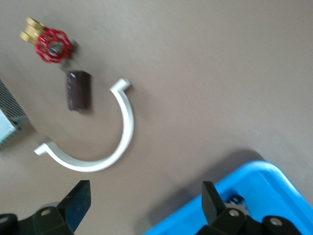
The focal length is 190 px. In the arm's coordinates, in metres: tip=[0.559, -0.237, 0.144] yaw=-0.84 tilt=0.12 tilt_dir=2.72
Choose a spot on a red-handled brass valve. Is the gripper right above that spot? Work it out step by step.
Red-handled brass valve: at (49, 44)
Going straight down, the gripper lands at: (162, 144)
Gap right in the picture ≈ -0.153 m
Gap up in the picture ≈ 0.156 m
Picture right, in the arm's axes = (cos(yaw), sin(yaw)) = (cos(-0.84), sin(-0.84)) = (0.667, -0.745)
Picture up, in the arm's axes = (-sin(yaw), cos(yaw)) = (0.745, 0.667)
Move = gap right × picture right + gap up × picture up = -0.153 × (0.667, -0.745) + 0.156 × (0.745, 0.667) = (0.014, 0.218) m
Target = tip + move = (0.559, -0.237) + (0.014, 0.218) = (0.573, -0.019) m
Distance to move = √(0.014² + 0.218²) = 0.218 m
Lined up (within 0.02 m)? 0.218 ≥ 0.02, so no
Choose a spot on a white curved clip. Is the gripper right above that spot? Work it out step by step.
White curved clip: at (118, 153)
Going straight down, the gripper lands at: (162, 144)
Gap right in the picture ≈ -0.068 m
Gap up in the picture ≈ -0.008 m
Picture right, in the arm's axes = (cos(yaw), sin(yaw)) = (cos(-0.84), sin(-0.84)) = (0.667, -0.745)
Picture up, in the arm's axes = (-sin(yaw), cos(yaw)) = (0.745, 0.667)
Move = gap right × picture right + gap up × picture up = -0.068 × (0.667, -0.745) + (-0.008) × (0.745, 0.667) = (-0.051, 0.045) m
Target = tip + move = (0.559, -0.237) + (-0.051, 0.045) = (0.508, -0.192) m
Distance to move = √((-0.051)² + 0.045²) = 0.068 m
Lined up (within 0.02 m)? 0.068 ≥ 0.02, so no
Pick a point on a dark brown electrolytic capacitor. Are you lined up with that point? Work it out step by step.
Dark brown electrolytic capacitor: at (78, 90)
Going straight down, the gripper lands at: (162, 144)
Gap right in the picture ≈ -0.126 m
Gap up in the picture ≈ 0.090 m
Picture right, in the arm's axes = (cos(yaw), sin(yaw)) = (cos(-0.84), sin(-0.84)) = (0.667, -0.745)
Picture up, in the arm's axes = (-sin(yaw), cos(yaw)) = (0.745, 0.667)
Move = gap right × picture right + gap up × picture up = -0.126 × (0.667, -0.745) + 0.090 × (0.745, 0.667) = (-0.017, 0.154) m
Target = tip + move = (0.559, -0.237) + (-0.017, 0.154) = (0.542, -0.083) m
Distance to move = √((-0.017)² + 0.154²) = 0.155 m
Lined up (within 0.02 m)? 0.155 ≥ 0.02, so no
